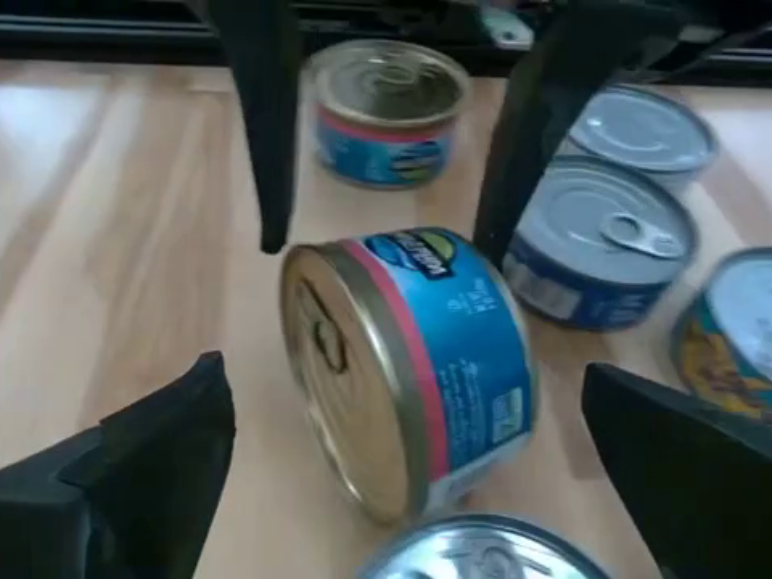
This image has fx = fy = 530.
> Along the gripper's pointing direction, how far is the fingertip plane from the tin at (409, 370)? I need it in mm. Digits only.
13
